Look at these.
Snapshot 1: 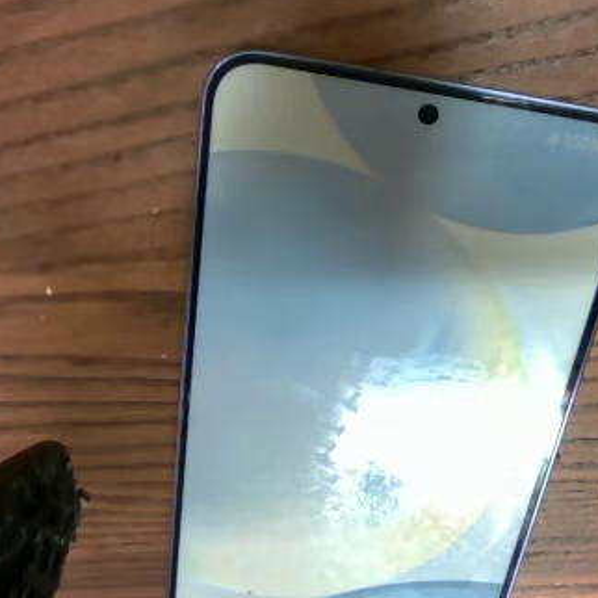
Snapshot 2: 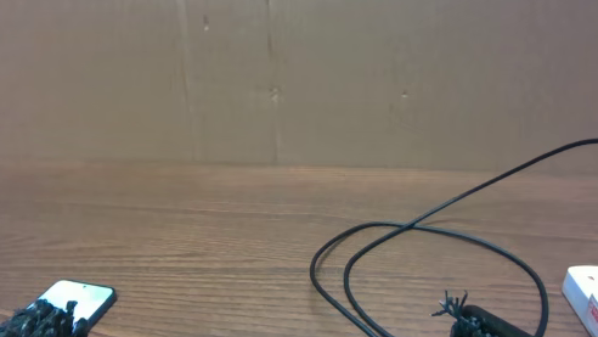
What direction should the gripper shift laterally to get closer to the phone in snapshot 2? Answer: left
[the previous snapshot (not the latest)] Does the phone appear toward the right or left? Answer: right
